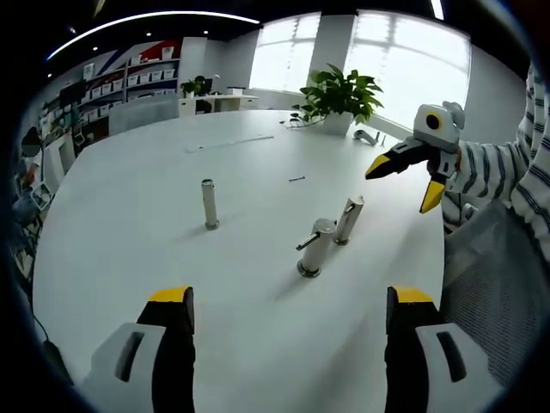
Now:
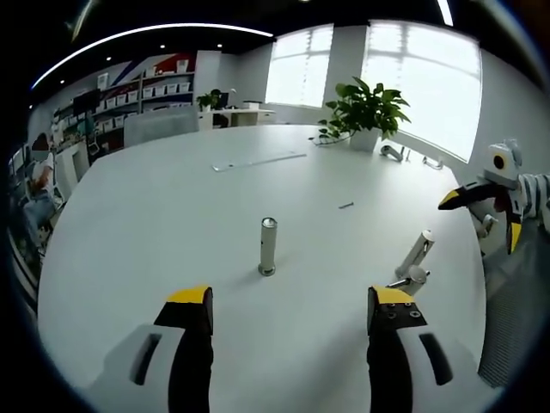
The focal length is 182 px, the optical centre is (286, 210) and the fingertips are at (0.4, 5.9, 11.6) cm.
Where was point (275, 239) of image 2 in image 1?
[213, 196]
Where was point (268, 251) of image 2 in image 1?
[209, 208]
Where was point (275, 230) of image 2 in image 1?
[212, 188]
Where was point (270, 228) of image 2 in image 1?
[206, 186]
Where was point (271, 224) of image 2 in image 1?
[208, 183]
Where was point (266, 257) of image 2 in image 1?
[210, 214]
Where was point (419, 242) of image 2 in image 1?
[347, 205]
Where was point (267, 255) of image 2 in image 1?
[210, 212]
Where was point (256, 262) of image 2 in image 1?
[205, 221]
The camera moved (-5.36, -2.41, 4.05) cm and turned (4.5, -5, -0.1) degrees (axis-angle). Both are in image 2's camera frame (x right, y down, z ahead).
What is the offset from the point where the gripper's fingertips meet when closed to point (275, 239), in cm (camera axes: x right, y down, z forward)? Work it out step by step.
Match in image 1: (213, 196)
Lens distortion: too large to triangulate
Estimated depth ≈ 15.6 cm
Right of the camera = (x - centre x) × depth / focal length = (275 - 286) × 15.6 / 182 = -0.9 cm
Down from the camera = (y - centre y) × depth / focal length = (239 - 210) × 15.6 / 182 = 2.5 cm
From the fingertips = (right, down, depth) - fingertips = (-0.9, 2.5, 15.6) - (0.4, 5.9, 11.6) = (-1.3, -3.4, 4.0) cm
Between the fingers? no
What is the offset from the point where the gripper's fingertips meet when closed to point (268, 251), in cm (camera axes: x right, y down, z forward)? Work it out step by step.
Match in image 1: (209, 208)
Lens distortion: too large to triangulate
Estimated depth ≈ 16.0 cm
Right of the camera = (x - centre x) × depth / focal length = (268 - 286) × 16.0 / 182 = -1.6 cm
Down from the camera = (y - centre y) × depth / focal length = (251 - 210) × 16.0 / 182 = 3.6 cm
From the fingertips = (right, down, depth) - fingertips = (-1.6, 3.6, 16.0) - (0.4, 5.9, 11.6) = (-2.0, -2.3, 4.4) cm
Between the fingers? no
